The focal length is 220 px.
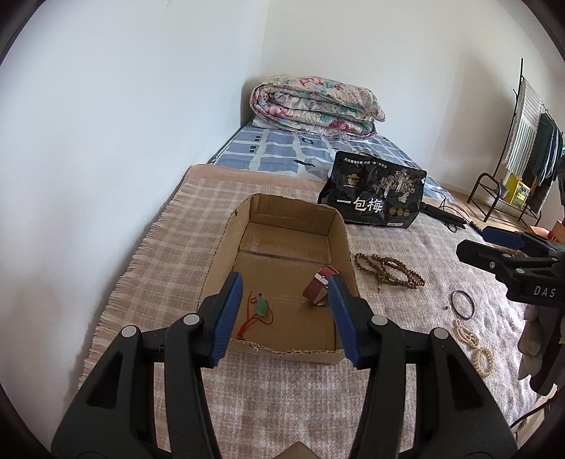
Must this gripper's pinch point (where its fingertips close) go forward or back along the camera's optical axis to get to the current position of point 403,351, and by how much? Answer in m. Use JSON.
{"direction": "back", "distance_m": 0.076}

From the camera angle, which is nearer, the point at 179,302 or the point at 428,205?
the point at 179,302

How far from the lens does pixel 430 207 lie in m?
0.548

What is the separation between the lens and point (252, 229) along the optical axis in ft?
1.289

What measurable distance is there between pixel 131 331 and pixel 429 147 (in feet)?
7.019

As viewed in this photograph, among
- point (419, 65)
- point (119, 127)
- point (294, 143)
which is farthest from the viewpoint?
point (419, 65)

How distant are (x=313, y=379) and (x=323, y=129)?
45.14 inches

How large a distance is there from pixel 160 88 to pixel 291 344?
0.477 meters

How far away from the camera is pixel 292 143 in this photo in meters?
0.912

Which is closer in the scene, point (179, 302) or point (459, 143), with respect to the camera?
point (179, 302)

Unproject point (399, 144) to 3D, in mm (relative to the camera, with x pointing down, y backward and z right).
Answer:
(-660, -1571, 984)

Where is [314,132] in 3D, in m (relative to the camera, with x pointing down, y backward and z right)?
(-0.491, -1.110, 0.166)

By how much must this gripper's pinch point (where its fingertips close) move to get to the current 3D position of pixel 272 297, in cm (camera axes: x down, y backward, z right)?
(6.7, -15.8, -1.6)

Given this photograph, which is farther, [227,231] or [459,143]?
[459,143]

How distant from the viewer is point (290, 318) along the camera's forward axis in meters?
0.265

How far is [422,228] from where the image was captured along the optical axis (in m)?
0.488

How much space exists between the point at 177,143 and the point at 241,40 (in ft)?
2.176

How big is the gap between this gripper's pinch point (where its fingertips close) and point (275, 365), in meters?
0.159

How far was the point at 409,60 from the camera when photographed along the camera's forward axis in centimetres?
112.0

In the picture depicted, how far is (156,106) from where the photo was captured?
318mm

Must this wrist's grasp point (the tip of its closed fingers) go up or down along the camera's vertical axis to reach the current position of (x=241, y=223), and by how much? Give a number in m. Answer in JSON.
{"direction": "up", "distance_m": 0.034}

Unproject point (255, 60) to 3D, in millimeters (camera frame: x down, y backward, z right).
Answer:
(-1017, -1082, -174)

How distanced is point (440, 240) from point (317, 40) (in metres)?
1.498

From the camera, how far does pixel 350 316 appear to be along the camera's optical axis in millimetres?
78

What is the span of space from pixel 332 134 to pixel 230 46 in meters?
0.722

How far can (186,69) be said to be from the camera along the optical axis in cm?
37.8

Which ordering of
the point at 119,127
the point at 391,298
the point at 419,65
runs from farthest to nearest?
the point at 419,65 → the point at 391,298 → the point at 119,127
